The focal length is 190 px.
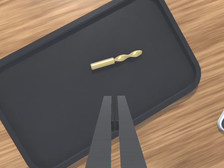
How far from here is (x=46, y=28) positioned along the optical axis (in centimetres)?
27.2

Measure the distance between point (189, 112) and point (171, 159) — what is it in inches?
3.03

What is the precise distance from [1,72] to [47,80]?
0.208ft

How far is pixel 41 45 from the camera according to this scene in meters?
0.268

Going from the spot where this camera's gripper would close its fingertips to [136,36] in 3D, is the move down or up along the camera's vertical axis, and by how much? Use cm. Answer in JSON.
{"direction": "up", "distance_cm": 8.4}

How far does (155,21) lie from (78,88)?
0.496 ft

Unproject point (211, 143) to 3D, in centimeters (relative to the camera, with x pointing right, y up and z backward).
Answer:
(15.5, -9.2, -29.5)

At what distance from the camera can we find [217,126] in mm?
297

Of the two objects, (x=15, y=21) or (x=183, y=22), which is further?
(x=183, y=22)

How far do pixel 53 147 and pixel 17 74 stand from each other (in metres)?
0.113

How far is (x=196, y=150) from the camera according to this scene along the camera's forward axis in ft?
0.960

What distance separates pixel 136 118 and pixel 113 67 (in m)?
0.082

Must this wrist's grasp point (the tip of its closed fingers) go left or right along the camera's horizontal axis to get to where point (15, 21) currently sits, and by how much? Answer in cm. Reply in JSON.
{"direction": "left", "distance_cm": 13.8}

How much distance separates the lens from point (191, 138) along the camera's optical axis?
29.2 centimetres

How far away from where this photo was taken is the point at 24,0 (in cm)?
27.0

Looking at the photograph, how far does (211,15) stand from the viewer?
29.8 cm

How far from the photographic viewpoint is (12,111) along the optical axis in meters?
0.263

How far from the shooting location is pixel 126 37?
0.281m

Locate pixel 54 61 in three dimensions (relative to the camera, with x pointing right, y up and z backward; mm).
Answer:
(-81, 32, -270)

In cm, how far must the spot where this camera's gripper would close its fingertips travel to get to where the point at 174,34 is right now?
18.1

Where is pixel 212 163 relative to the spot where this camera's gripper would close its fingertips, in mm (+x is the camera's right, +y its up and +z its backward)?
(155, -110, -134)

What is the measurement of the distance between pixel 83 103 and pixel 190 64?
0.565 feet

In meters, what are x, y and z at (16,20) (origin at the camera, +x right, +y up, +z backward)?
(-0.135, 0.090, -0.268)
